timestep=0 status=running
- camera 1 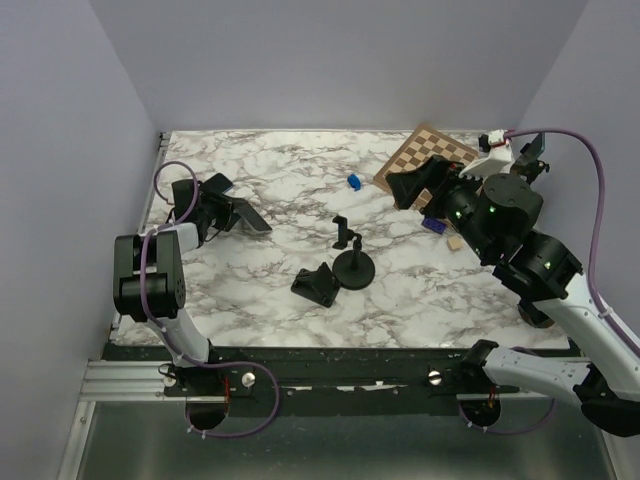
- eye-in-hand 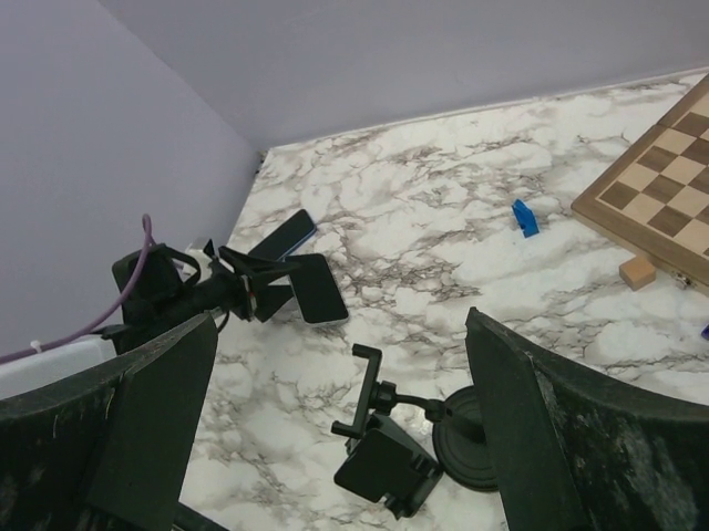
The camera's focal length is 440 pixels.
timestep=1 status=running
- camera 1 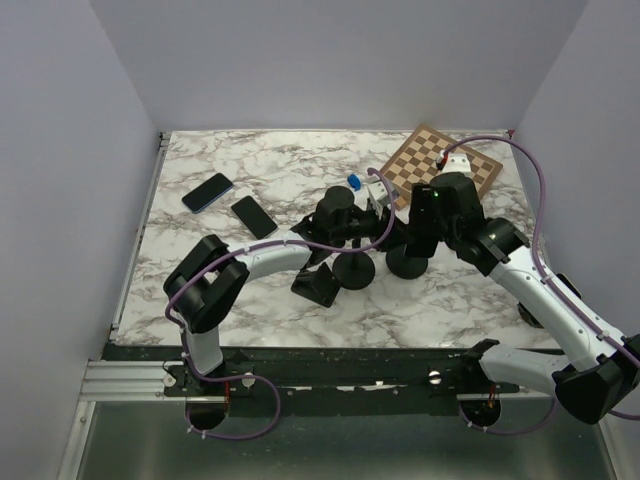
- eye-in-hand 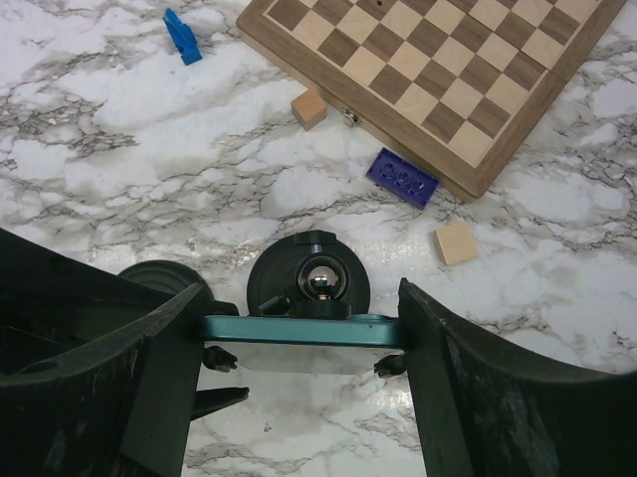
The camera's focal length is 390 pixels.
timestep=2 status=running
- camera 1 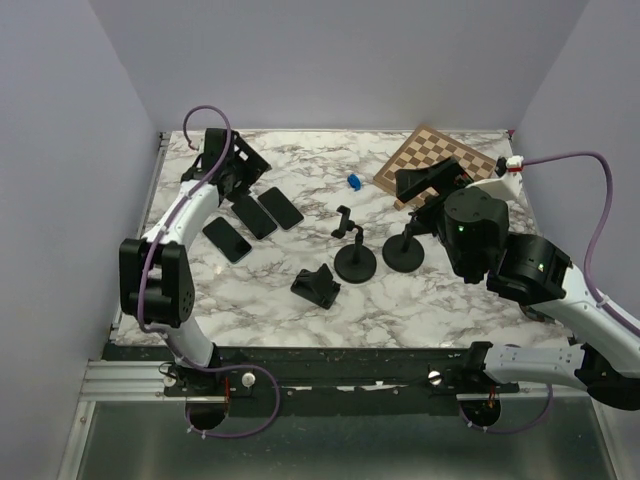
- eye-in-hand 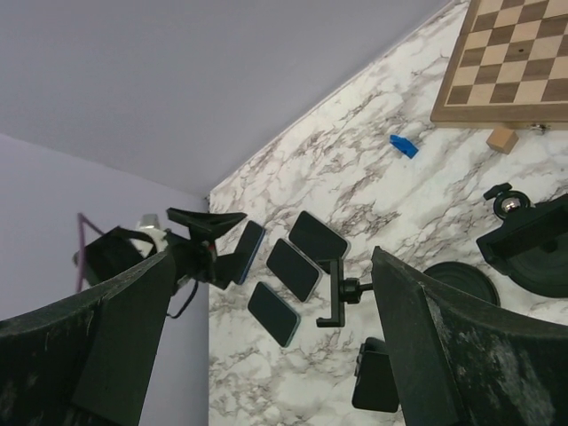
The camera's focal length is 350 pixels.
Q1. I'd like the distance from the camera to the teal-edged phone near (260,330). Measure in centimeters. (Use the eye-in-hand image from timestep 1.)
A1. 11.8

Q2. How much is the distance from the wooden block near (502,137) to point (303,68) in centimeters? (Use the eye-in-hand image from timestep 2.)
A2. 40.6

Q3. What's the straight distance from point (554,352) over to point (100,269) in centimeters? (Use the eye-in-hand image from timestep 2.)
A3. 47.0

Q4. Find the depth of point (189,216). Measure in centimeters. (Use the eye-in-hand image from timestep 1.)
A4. 37.8

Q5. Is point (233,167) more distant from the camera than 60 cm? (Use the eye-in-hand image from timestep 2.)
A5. Yes.

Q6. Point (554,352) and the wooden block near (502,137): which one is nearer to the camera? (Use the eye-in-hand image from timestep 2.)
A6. point (554,352)

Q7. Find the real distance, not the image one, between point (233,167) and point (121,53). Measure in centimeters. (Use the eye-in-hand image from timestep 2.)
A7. 40.4

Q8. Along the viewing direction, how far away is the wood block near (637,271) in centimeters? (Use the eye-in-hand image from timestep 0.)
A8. 45.7

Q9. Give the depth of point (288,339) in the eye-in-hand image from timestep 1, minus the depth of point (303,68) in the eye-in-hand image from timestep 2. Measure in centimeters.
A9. -59.0

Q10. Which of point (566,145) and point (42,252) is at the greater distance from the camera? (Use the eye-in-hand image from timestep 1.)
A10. point (566,145)

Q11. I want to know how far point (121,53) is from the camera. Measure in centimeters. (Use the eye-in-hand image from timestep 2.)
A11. 63.6

